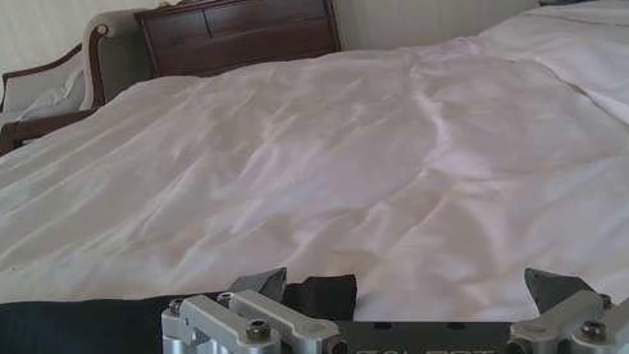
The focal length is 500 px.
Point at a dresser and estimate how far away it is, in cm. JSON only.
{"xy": [212, 36], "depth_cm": 299.5}
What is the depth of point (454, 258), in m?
0.418
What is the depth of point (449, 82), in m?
1.010
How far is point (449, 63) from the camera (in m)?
1.233
